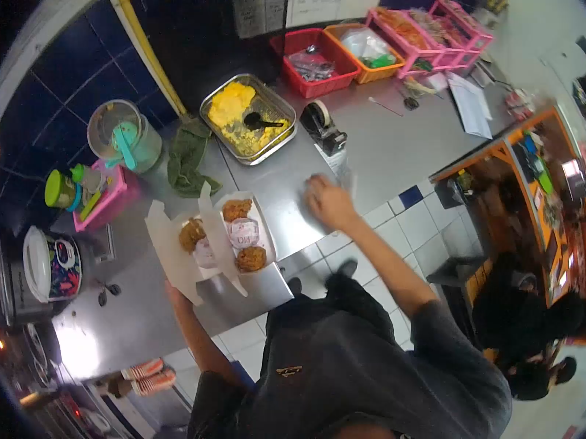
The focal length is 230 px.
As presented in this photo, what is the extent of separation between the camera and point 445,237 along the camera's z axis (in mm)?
1403

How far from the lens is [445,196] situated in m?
1.409

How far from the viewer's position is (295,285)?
1.374 m

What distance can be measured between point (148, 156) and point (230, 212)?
1.228 feet

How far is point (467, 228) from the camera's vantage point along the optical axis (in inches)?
56.69

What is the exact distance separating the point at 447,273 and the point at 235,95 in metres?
1.761

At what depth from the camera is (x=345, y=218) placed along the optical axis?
0.458 metres

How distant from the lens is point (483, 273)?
978 millimetres

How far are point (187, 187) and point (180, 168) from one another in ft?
0.210

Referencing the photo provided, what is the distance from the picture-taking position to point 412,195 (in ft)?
4.900

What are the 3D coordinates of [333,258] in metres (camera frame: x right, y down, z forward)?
(0.253, 0.248, 1.397)

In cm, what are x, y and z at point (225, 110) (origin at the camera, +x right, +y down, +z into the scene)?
(-21.7, -34.1, 62.9)

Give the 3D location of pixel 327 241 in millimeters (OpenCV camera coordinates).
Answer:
(228, 146, 1473)

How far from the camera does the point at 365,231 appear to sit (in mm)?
443

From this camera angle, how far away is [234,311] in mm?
604
